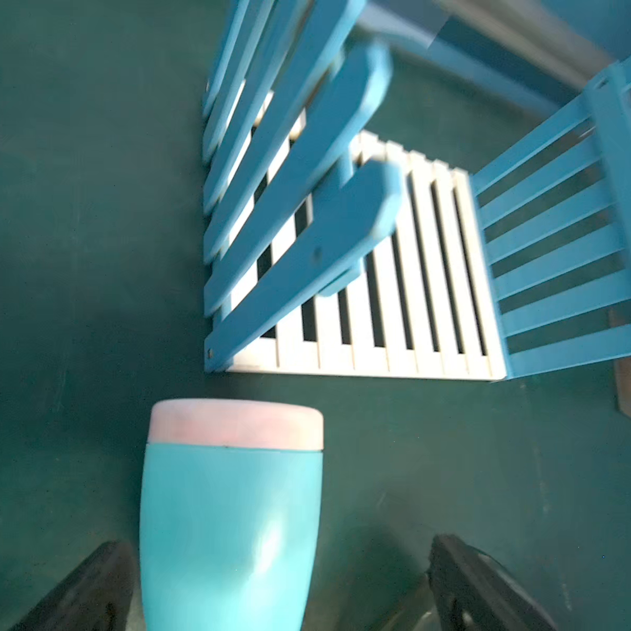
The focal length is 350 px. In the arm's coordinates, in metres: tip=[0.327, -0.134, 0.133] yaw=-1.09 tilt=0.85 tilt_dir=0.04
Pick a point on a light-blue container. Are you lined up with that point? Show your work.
Light-blue container: at (234, 456)
Spot straight below the gripper: (237, 517)
Error right in the picture ≈ -0.002 m
Error up in the picture ≈ 0.019 m
Picture right, in the arm's axes = (cos(yaw), sin(yaw)) = (cos(-1.09), sin(-1.09)) = (0.462, -0.887)
Picture up, in the arm's axes = (-sin(yaw), cos(yaw)) = (0.887, 0.462)
Move = error right · picture right + error up · picture up = -0.002 · (0.462, -0.887) + 0.019 · (0.887, 0.462) = (0.016, 0.011) m
Target = tip + move = (0.327, -0.134) + (0.016, 0.011) = (0.343, -0.123) m
Distance to move = √(0.016² + 0.011²) = 0.019 m
Lined up (within 0.02 m)? 0.019 < 0.02, so yes
